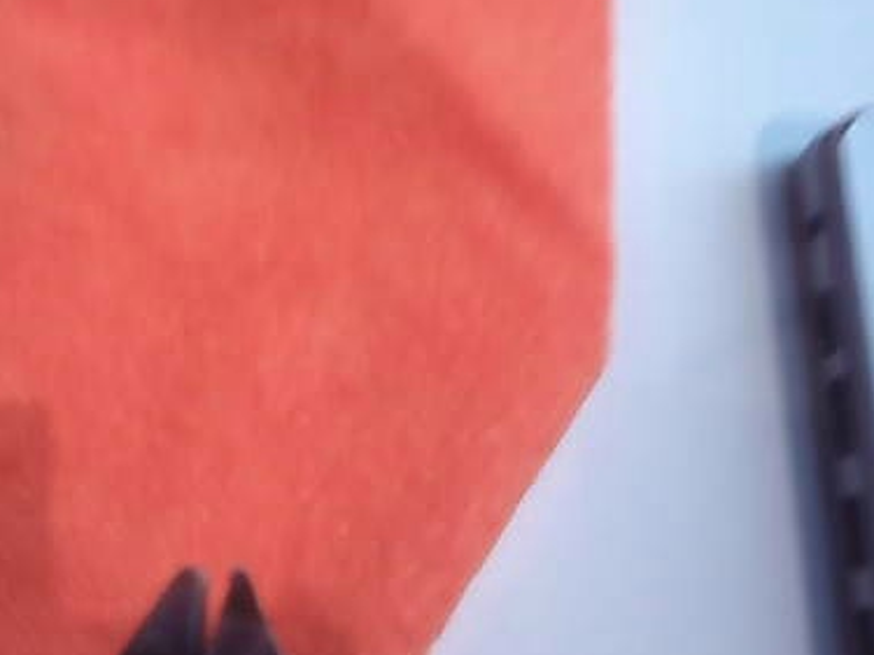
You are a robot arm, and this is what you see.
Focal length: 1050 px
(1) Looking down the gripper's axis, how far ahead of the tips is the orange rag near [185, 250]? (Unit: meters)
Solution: 0.104 meters
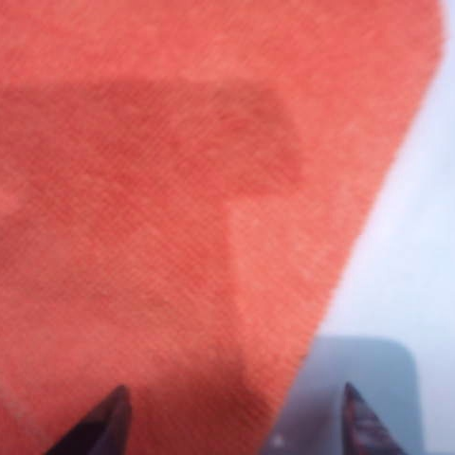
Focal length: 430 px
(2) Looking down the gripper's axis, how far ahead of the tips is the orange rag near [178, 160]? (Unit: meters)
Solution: 0.037 meters
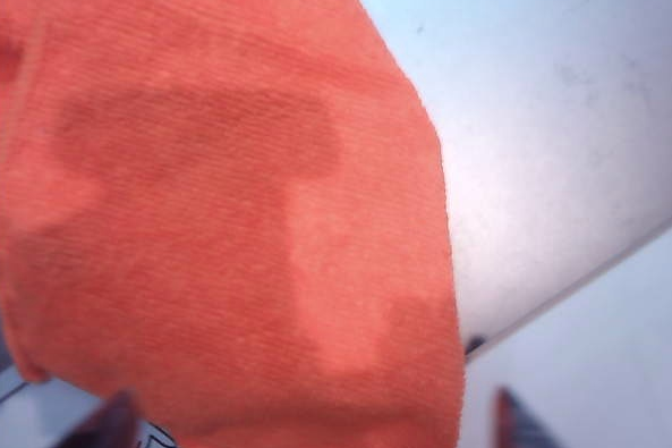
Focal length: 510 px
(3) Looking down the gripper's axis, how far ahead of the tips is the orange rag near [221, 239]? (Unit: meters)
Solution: 0.066 meters
